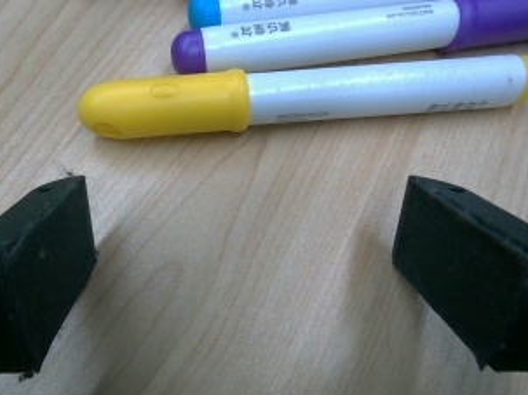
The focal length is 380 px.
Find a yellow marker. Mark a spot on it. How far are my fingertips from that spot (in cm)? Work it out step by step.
Where the fingertips would meet: pixel (252, 230), depth ≈ 11.2 cm
Yellow marker: pixel (302, 96), depth ≈ 10.4 cm
Ahead = object depth − fingertip depth = 10.4 − 11.2 = -0.8 cm
Right of the fingertips ≈ 1.3 cm
Down from the fingertips ≈ -3.8 cm
Total distance = √(ahead² + right² + down²) = √((-0.8)² + 1.3² + (-3.8)²) = 4.1 cm
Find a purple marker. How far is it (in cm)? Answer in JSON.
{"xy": [373, 35], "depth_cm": 11.5}
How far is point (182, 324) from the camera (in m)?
0.092
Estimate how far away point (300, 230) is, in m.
0.102
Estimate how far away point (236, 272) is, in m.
0.097
